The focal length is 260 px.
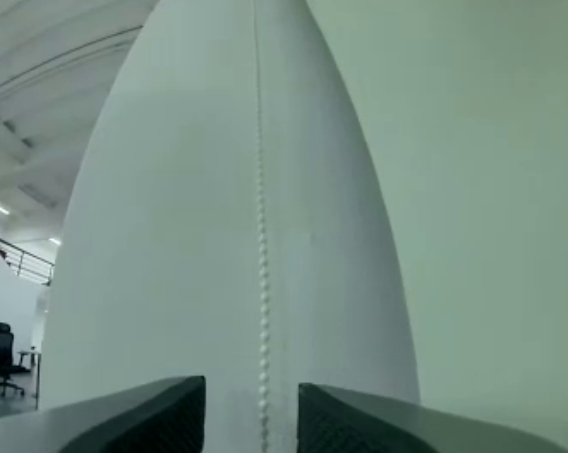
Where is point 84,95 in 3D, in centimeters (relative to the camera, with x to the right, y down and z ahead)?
(-124.1, -88.4, 131.1)

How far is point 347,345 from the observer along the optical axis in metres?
0.124

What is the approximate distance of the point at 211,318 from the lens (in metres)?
0.126

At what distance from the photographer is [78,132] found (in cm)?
156.4

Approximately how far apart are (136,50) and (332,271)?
323 mm

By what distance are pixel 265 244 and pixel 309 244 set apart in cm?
2.5

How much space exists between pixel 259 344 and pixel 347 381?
5.0cm

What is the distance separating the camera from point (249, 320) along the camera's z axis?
0.415 ft

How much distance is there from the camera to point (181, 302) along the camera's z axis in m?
0.134

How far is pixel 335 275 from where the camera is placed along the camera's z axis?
0.136 meters

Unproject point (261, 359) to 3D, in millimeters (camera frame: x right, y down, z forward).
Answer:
(-10, 67, 120)

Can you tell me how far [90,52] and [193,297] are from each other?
1.723m

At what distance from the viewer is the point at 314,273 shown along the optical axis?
13.6 centimetres

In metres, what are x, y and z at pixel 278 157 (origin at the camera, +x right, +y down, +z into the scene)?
(-0.003, -0.049, 0.181)

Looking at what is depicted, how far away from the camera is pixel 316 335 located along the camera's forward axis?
125 mm

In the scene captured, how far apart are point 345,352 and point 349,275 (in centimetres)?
4.1

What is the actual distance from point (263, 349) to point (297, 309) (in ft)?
0.088

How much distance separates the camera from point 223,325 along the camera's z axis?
0.410 ft
